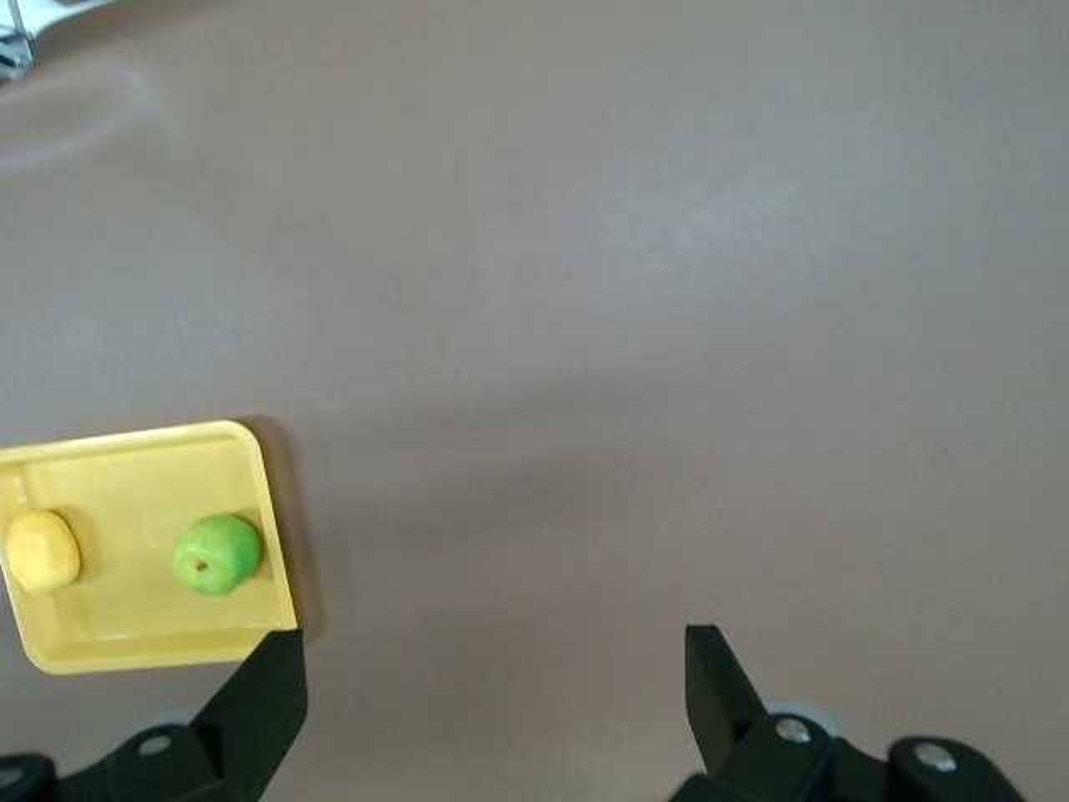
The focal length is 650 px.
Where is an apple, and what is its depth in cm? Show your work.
Pixel: (217, 552)
Endpoints: (190, 527), (243, 581)
Size in the image = √((243 − 190)² + (581 − 527)²) = 76 px
Real size ≈ 7.6 cm
Depth = focal length × real size ÷ size in the image = 650 × 7.6 ÷ 76 = 65.0 cm
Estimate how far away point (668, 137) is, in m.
0.594
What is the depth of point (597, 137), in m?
0.601
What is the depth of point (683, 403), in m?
0.630
